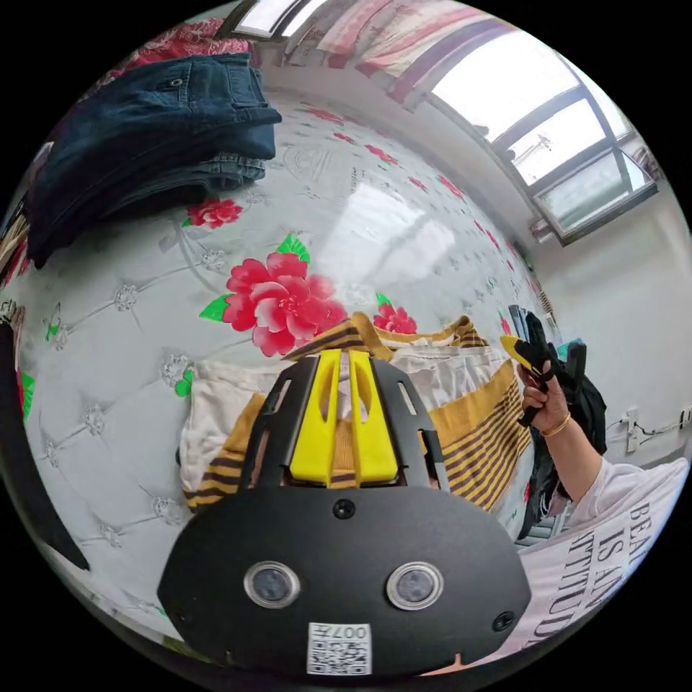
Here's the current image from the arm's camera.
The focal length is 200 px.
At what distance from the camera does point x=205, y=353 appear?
Its depth is about 6.2 in.
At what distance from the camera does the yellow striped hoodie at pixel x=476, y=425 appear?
Its depth is about 10.6 in.
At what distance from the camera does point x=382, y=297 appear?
Its depth is about 10.8 in.
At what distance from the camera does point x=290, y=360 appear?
Its depth is about 7.5 in.
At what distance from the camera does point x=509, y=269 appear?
Its depth is about 29.8 in.
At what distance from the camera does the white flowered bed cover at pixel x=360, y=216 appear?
Its depth is about 12.4 in.
